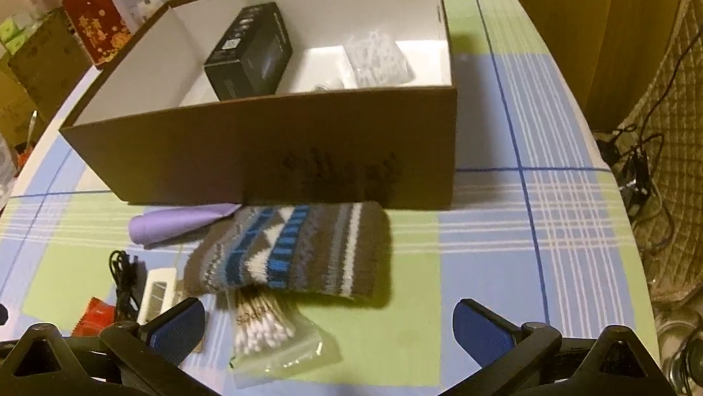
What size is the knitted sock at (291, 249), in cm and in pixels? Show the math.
Real size ≈ 13.6 cm
Edge pixels: (195, 249), (379, 249)
Apparent size = 379 - 195 = 184 px
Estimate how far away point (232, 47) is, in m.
0.357
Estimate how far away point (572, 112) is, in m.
0.318
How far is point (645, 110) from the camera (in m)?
0.586
